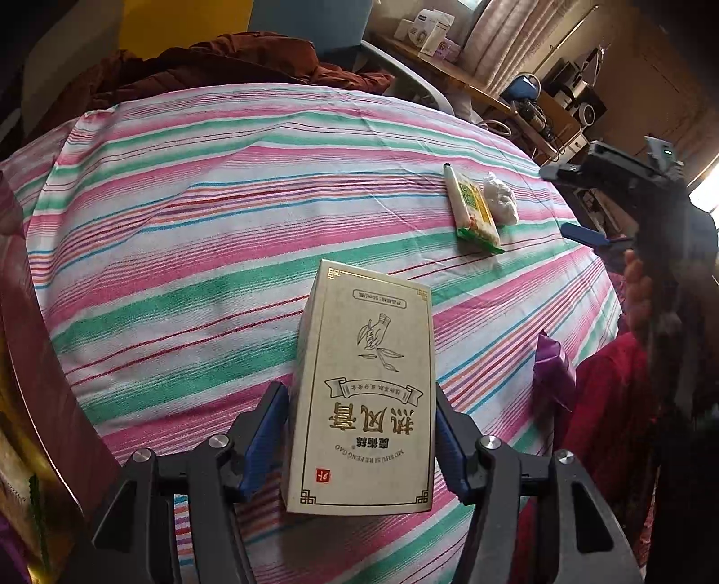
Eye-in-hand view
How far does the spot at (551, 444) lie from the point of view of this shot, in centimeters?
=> Its depth is about 17.7 centimeters.
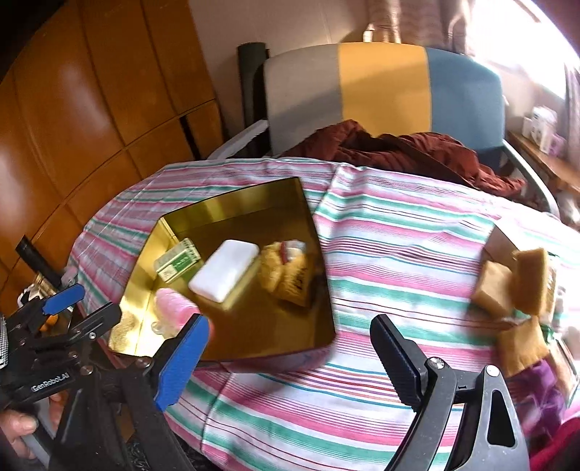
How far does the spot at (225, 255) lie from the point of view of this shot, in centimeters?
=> Its depth is about 30.3 centimeters.
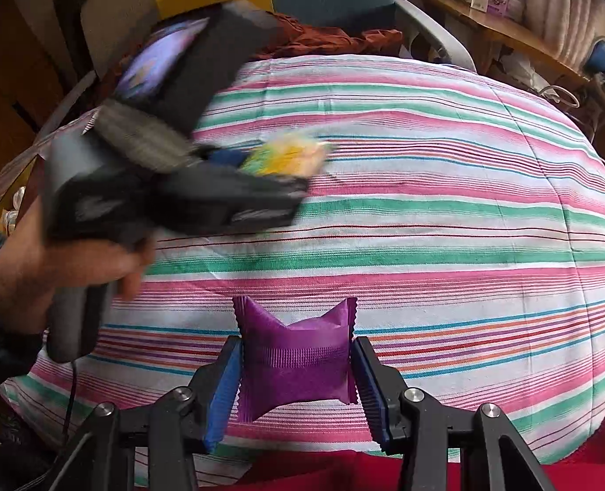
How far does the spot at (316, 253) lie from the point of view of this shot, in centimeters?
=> Its depth is about 19.4 centimeters.
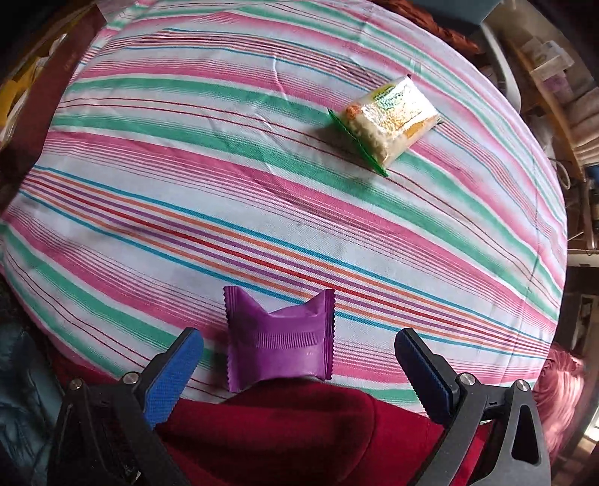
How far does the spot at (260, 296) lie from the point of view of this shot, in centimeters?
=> Its depth is about 13.6 centimeters.
